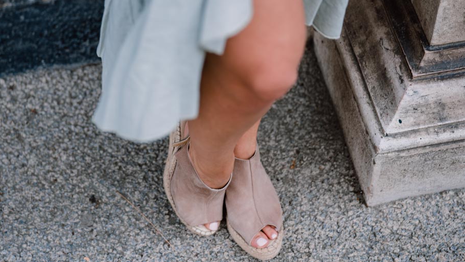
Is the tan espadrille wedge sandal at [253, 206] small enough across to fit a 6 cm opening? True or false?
false

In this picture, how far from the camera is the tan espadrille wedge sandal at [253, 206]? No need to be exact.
The camera is separated from the tan espadrille wedge sandal at [253, 206] by 136 cm.

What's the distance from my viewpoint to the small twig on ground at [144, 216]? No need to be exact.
From the lens, the small twig on ground at [144, 216] is about 141 cm away.

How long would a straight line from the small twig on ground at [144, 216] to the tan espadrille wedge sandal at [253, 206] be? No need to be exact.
A string stretched from the small twig on ground at [144, 216] to the tan espadrille wedge sandal at [253, 206] would measure 17 cm.

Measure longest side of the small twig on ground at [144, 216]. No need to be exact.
Along its longest axis, the small twig on ground at [144, 216] measures 12 cm.

